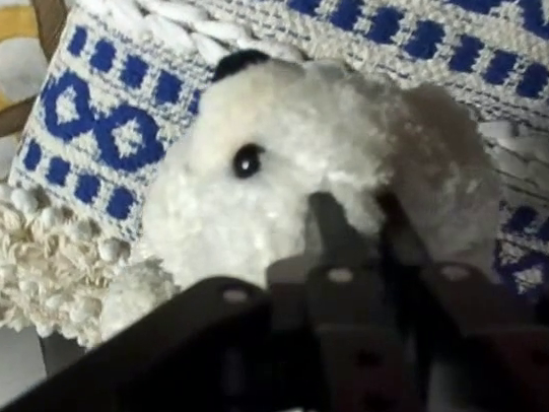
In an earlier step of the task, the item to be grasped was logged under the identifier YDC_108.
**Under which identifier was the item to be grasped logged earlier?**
The item was logged under the identifier YDC_108.

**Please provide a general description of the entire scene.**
A fluffy plush toy with a dark eye and a dark nose lies against a textured woven fabric bearing blue and white patterns. The dark jaws of a gripper extend from the bottom of the view towards the toy. The fabric also has braided trim and a knobbly, cream-coloured section.

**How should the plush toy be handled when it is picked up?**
Grip its soft body gently and avoid pulling on the eye or nose.

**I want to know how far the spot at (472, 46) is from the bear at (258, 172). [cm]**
22

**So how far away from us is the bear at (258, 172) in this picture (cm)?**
18

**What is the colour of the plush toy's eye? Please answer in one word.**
Black

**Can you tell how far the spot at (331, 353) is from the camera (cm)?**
10

